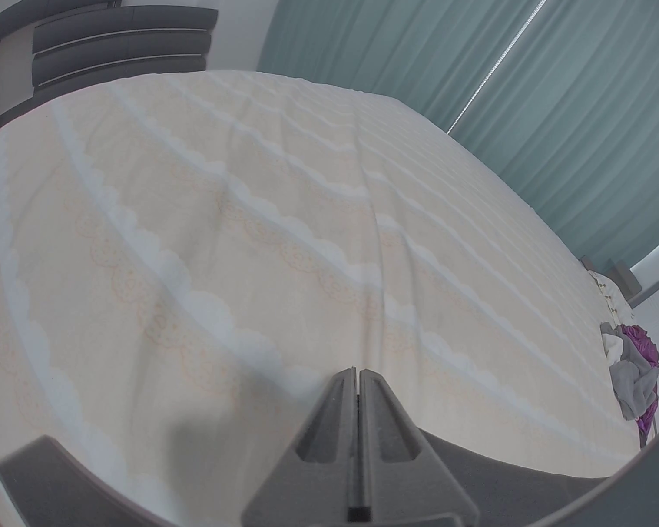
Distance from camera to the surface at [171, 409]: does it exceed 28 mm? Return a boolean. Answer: true
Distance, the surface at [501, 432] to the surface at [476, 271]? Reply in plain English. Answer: Going straight from the surface at [501, 432] to the surface at [476, 271] covers 163 mm.
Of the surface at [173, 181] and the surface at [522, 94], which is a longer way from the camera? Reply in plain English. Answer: Comparing the surface at [522, 94] and the surface at [173, 181], the more distant object is the surface at [522, 94].
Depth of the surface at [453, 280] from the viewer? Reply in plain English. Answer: From the viewpoint of this photo, the surface at [453, 280] is 188 mm away.
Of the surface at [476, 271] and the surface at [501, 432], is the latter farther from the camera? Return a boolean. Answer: false
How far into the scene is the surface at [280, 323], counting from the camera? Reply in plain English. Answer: The camera is separated from the surface at [280, 323] by 109 mm.
